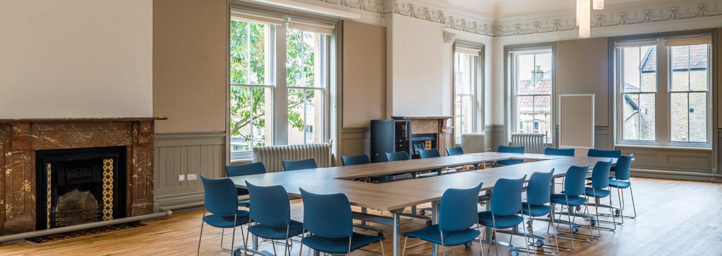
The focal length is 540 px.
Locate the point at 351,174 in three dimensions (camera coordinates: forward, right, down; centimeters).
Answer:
(570, -10, 49)

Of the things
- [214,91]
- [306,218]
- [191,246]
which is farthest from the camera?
[214,91]

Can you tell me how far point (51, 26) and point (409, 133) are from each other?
570 cm

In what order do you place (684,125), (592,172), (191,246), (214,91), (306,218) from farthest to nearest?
(684,125) > (214,91) > (592,172) > (191,246) > (306,218)

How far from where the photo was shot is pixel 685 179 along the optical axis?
419 inches

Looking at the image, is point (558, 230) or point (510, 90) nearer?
point (558, 230)

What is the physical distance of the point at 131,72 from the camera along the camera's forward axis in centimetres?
636

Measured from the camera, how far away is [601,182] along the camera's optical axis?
20.4 feet

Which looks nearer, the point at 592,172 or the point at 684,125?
the point at 592,172

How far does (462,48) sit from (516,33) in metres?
1.52

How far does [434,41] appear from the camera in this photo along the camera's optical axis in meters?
10.7

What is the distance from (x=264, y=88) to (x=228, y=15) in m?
1.27

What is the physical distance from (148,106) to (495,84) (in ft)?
28.2

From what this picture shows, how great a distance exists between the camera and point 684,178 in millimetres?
10656

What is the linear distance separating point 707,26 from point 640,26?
115 centimetres

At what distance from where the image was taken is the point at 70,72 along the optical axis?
5.89m

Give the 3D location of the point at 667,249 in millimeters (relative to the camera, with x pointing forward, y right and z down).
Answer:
(5098, 2911, 1155)

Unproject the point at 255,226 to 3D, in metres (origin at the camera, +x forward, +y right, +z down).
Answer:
(4.39, -0.86, 0.80)

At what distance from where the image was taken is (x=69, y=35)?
231 inches

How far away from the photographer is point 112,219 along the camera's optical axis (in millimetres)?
6164

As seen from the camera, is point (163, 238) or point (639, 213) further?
point (639, 213)

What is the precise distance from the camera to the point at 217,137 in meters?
7.58

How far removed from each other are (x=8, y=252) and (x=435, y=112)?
770 centimetres
